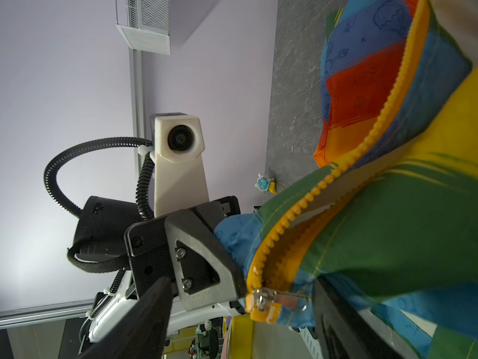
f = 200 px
you're the gripper. is the zipper teeth at pixel (386,115) less than 6.2 in from your fingertips?
yes
